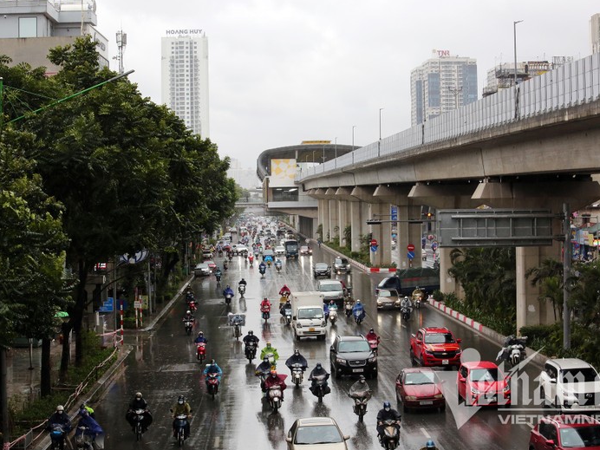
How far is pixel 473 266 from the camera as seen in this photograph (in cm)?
4166

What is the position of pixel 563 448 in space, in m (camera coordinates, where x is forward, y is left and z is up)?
(15.26, -4.97, -4.23)

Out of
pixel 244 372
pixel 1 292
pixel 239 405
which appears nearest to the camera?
pixel 1 292

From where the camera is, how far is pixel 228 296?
164 feet

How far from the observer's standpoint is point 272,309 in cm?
4834

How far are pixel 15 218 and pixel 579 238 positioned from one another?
6406cm

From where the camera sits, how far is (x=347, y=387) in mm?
26198

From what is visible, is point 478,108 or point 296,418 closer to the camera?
point 296,418

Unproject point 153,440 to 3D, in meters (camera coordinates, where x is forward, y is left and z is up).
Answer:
(20.24, 3.65, -5.38)

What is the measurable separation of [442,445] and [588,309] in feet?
36.1

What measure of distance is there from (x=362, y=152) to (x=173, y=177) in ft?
133

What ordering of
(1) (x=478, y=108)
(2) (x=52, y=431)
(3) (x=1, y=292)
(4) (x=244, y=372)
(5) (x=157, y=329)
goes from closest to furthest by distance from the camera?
(3) (x=1, y=292), (2) (x=52, y=431), (4) (x=244, y=372), (1) (x=478, y=108), (5) (x=157, y=329)

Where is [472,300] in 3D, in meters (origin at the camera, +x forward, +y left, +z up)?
(42.79, -9.17, -4.00)

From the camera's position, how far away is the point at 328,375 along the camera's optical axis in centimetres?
2412

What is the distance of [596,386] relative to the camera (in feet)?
68.0

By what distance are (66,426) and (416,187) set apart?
35052 mm

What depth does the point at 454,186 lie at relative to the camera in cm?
5039

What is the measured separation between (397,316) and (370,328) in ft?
17.9

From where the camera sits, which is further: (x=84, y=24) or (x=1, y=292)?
(x=84, y=24)

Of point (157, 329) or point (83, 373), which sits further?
point (157, 329)

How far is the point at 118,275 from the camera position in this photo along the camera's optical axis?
154 feet

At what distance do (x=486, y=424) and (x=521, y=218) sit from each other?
8931mm

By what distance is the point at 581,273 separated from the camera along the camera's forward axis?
2907 centimetres
